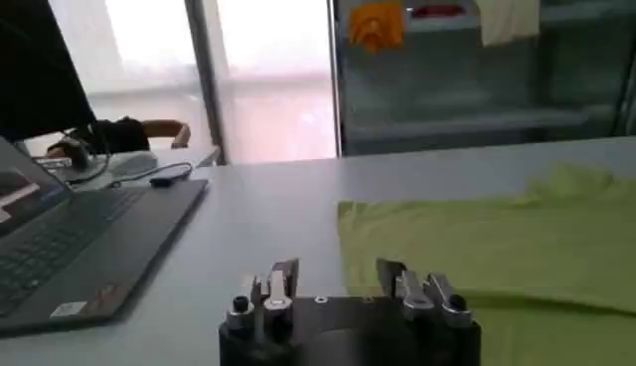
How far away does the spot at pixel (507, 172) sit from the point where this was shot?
564 millimeters.
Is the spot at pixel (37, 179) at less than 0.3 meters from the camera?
Nope.
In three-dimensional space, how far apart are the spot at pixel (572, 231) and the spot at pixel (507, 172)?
Just about 201 millimeters.
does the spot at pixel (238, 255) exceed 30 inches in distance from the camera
Nope.
